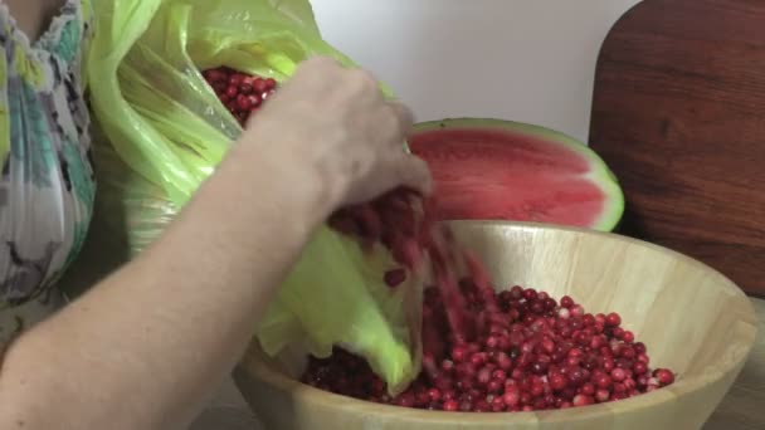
Question: Compute the depth of the spot at pixel 325,133 in camera coordinates.
Options: 50 cm | 75 cm
Answer: 75 cm

Question: Does the spot at pixel 174,350 or the spot at pixel 510,319 sit farther from the camera?
Options: the spot at pixel 174,350 | the spot at pixel 510,319
Answer: the spot at pixel 510,319

Question: Give me the range from the camera to the bowl rim.
Options: 174 cm | 112 cm | 72 cm | 272 cm
Answer: 72 cm

Question: I'm wondering how far the bowl rim seen at 525,416 is from the spot at pixel 510,319.
Options: 19 cm | 10 cm
Answer: 19 cm

